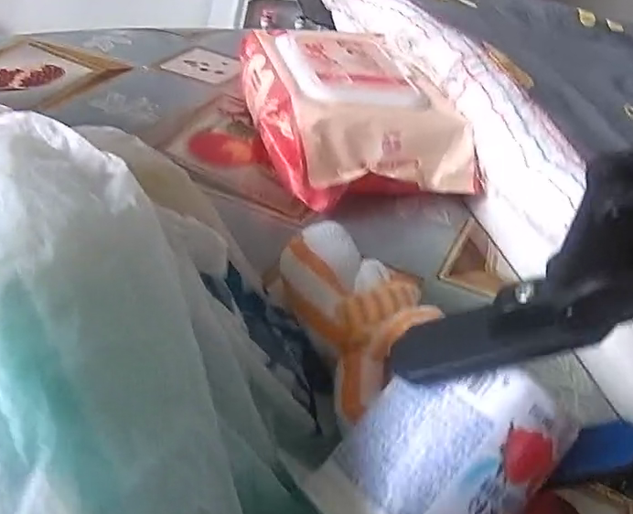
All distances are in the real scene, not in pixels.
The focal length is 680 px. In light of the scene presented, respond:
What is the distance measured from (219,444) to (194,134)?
1.083 ft

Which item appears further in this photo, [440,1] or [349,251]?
[440,1]

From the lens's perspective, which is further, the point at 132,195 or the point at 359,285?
the point at 359,285

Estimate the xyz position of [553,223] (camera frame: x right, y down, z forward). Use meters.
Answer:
(0.123, -0.020, 0.341)

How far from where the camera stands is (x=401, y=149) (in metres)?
0.40

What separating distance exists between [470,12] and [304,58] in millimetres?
244

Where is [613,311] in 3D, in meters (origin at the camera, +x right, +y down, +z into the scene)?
(0.066, 0.011, 0.141)

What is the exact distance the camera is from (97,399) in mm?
127

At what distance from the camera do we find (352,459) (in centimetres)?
17.3

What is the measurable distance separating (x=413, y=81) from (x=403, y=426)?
0.33m

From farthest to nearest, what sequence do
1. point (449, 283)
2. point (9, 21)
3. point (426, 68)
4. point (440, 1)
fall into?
1. point (9, 21)
2. point (440, 1)
3. point (426, 68)
4. point (449, 283)

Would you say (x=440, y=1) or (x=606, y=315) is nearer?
(x=606, y=315)

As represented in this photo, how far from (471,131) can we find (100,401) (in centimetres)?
32.8

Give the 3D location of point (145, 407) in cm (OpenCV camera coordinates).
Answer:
(-3.6, 2.9, 13.4)

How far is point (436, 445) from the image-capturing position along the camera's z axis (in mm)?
160

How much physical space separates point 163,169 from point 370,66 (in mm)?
228

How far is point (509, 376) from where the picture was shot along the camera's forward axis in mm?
158

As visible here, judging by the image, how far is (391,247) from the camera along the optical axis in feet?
1.21

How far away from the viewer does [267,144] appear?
41.2 centimetres

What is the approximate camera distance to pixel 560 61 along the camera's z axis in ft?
1.92

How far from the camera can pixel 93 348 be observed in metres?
0.13

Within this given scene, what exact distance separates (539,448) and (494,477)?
0.01 meters

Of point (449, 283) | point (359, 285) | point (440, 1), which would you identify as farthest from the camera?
point (440, 1)
